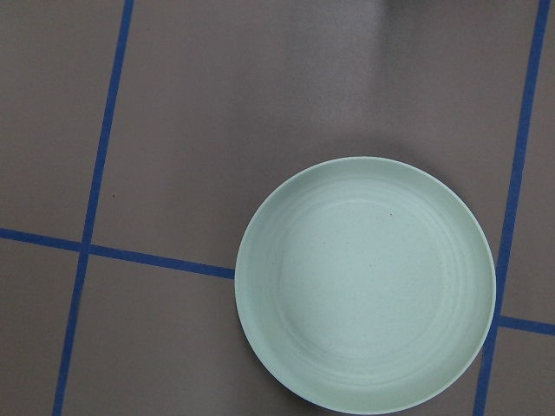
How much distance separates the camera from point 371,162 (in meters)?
0.370

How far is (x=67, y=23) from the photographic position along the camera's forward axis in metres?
0.421

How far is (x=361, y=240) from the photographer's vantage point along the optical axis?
0.383 meters

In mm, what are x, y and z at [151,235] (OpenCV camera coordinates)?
(-129, 29, 407)

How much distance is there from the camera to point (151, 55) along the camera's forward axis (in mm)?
412

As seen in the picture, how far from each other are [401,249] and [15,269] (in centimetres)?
39.6

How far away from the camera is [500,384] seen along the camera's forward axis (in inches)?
14.74

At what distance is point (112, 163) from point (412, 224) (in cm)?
30.6

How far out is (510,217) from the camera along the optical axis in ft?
1.240

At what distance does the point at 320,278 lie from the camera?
38.4cm

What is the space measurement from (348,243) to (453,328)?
122 millimetres

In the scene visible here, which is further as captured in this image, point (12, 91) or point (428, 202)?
point (12, 91)

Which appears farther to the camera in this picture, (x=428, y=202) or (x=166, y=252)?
(x=166, y=252)

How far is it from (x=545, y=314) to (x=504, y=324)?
3.9 centimetres

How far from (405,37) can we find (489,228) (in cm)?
20.1

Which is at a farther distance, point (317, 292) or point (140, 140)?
point (140, 140)

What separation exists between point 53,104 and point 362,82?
1.053 ft

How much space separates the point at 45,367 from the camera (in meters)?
0.412

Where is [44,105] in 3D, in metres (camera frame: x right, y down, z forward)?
(-0.245, -0.107, 0.420)

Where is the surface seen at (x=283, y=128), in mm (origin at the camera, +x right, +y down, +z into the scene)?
(5, -78, 398)

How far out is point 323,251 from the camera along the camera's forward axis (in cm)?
38.5
